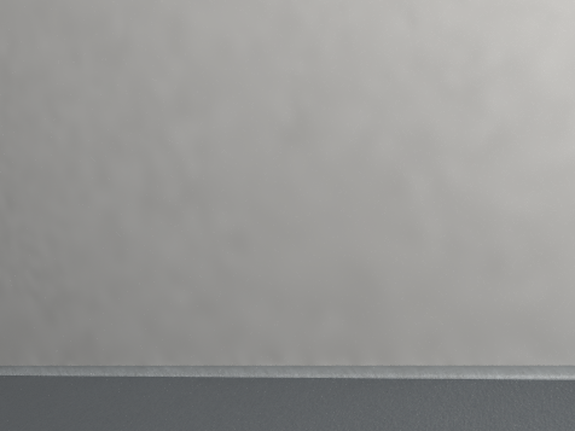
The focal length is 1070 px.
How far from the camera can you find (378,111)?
3010 millimetres

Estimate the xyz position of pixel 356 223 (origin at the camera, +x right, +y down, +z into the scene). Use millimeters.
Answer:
(205, 25, 3149)

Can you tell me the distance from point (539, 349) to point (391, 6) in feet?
3.33

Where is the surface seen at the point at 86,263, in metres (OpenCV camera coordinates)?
(-0.72, 0.18, 3.89)

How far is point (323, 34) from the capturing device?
3056 millimetres

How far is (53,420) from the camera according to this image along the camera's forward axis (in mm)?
3531

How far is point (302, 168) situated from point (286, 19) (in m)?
0.44

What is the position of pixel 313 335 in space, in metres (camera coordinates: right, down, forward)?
(0.08, 0.38, 3.35)

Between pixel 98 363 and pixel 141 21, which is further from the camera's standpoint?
pixel 98 363

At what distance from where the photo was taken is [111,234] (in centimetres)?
377

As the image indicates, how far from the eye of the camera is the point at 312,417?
3.00 meters

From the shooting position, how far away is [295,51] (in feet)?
10.3

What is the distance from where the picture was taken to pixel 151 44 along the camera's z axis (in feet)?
11.3

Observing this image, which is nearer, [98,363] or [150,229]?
[150,229]

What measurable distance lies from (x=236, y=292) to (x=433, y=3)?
1.19 m

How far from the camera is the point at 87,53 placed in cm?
362

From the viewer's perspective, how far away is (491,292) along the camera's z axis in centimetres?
294

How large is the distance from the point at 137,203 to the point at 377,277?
0.95 metres

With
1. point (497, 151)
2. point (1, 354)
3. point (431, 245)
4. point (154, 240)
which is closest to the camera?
point (497, 151)

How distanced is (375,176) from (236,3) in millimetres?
670

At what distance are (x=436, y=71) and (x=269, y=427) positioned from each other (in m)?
1.09

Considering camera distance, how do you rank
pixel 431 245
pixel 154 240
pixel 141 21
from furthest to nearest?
pixel 154 240 → pixel 141 21 → pixel 431 245

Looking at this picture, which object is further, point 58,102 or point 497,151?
point 58,102
